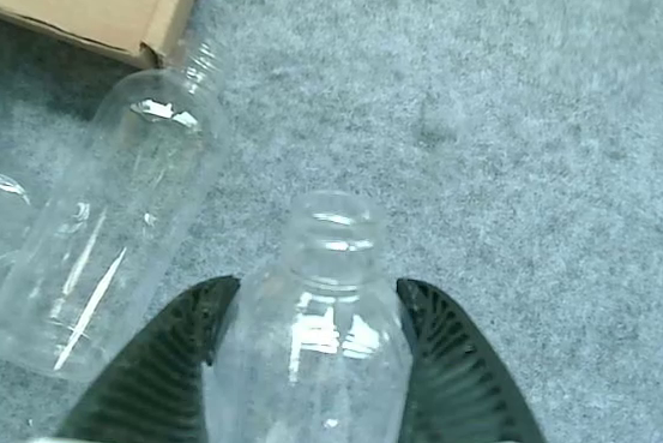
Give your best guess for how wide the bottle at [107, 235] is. 4.6 centimetres
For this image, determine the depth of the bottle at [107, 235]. 19.0 centimetres
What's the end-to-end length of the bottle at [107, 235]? 12.8 centimetres
